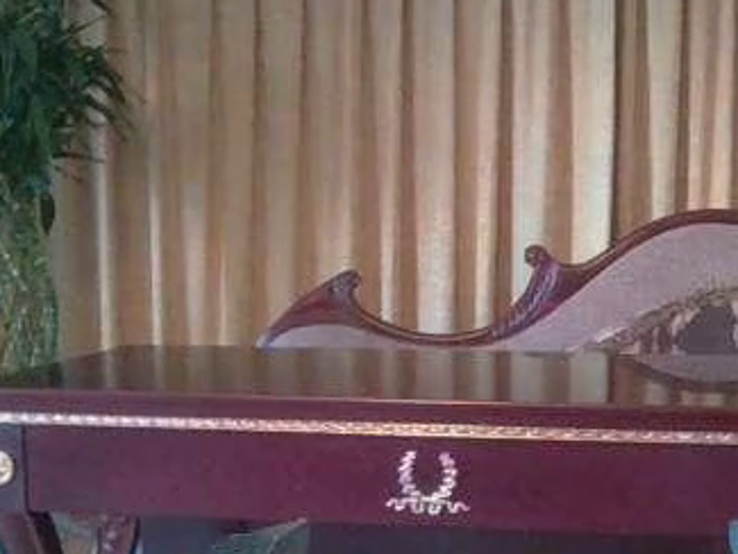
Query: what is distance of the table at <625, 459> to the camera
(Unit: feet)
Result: around 3.2 ft
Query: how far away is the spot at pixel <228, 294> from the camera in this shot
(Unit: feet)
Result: around 10.9 ft
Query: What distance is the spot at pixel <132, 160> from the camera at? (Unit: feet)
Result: around 11.1 ft
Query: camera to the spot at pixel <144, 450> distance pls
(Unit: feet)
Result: around 3.6 ft
